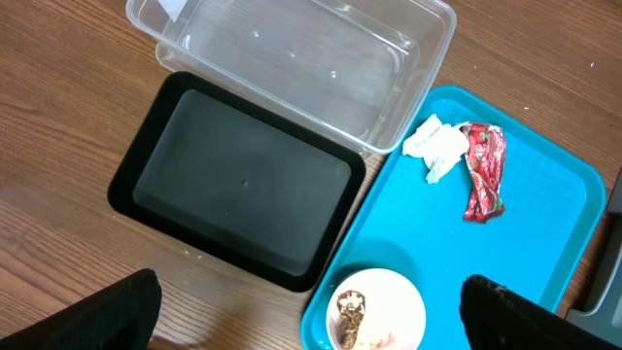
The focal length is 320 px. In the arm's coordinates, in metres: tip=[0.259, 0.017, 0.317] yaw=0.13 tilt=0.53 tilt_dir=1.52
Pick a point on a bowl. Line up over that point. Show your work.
Bowl: at (379, 309)
Going straight down, the gripper lands at: (284, 218)
Gap right in the image ≈ 0.123 m
Gap up in the image ≈ -0.116 m
Image right, in the arm's axes = (cos(yaw), sin(yaw)) = (cos(0.13), sin(0.13)) = (0.992, 0.130)
Image up, in the arm's axes = (-sin(yaw), cos(yaw)) = (-0.130, 0.992)
Move = gap right × image right + gap up × image up = 0.123 × (0.992, 0.130) + (-0.116) × (-0.130, 0.992) = (0.137, -0.099) m
New position = tip + move = (0.259, 0.017) + (0.137, -0.099) = (0.396, -0.082) m
Length of the move = √(0.137² + (-0.099)²) = 0.169 m
Already lined up (within 0.02 m)? 0.169 ≥ 0.02, so no
